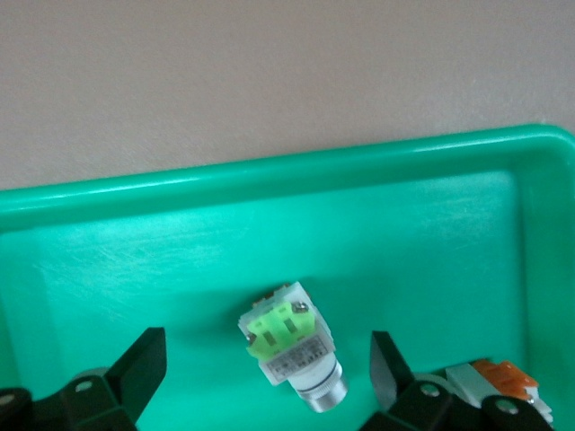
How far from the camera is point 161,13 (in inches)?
7.01

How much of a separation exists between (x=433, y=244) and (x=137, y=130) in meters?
0.17

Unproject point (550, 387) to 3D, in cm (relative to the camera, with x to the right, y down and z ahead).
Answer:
(14.9, 9.7, 19.9)

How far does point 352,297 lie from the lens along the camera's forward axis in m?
0.20

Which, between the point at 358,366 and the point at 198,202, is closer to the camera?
the point at 198,202

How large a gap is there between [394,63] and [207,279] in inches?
6.14

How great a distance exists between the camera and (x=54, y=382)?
197mm

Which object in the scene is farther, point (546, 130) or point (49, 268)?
point (49, 268)

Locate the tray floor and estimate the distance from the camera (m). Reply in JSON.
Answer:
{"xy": [135, 269], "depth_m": 0.192}

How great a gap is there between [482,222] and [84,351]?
23.7cm

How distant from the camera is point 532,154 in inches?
6.86

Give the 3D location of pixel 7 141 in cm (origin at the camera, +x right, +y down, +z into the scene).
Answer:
(-14.8, -4.1, 18.1)

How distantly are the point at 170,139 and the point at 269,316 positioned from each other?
10.6cm

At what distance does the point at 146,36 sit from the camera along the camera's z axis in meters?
0.18

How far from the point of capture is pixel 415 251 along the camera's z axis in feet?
0.65

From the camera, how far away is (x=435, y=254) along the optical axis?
0.648ft

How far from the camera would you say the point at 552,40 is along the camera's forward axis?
18.8 cm
